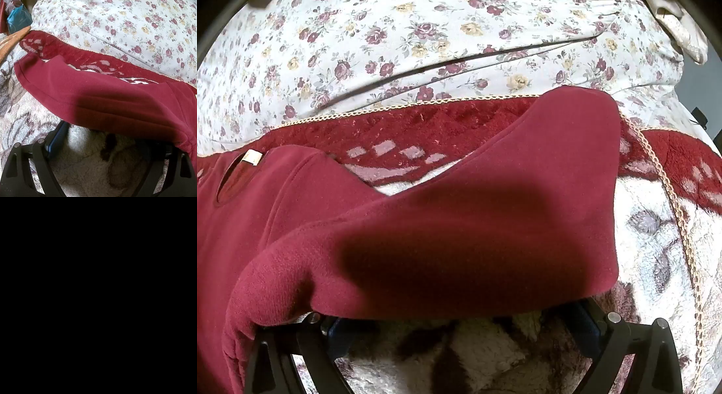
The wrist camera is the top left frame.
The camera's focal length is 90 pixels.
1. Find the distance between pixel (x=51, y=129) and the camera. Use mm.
~98 mm
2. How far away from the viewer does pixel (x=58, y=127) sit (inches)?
~3.6 in
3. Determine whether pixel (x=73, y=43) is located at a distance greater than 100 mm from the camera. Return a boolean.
true
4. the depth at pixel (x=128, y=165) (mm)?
~77 mm
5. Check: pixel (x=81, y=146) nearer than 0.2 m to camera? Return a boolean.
true
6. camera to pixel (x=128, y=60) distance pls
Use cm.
~27.9 cm
